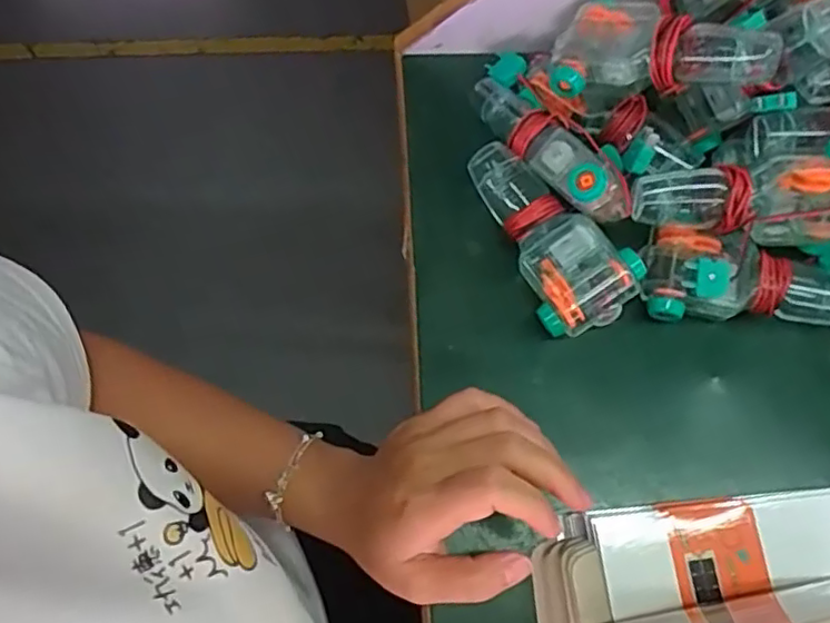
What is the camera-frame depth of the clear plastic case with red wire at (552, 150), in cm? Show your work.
Edge pixels: (478, 80), (627, 216)
Actual size across the line of sight ≈ 12.3 cm
Size in pixels = √((627 − 478)² + (216 − 80)²) = 202 px
Focal length ≈ 660 px
Distance from the camera = focal length × actual size ÷ size in pixels = 660 × 12.3 ÷ 202 = 40.2 cm
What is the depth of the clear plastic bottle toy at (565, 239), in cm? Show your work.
Edge pixels: (467, 162), (632, 298)
Actual size across the line of sight ≈ 13.1 cm
Size in pixels = √((632 − 467)² + (298 − 162)²) = 214 px
Distance from the camera = focal length × actual size ÷ size in pixels = 660 × 13.1 ÷ 214 = 40.4 cm
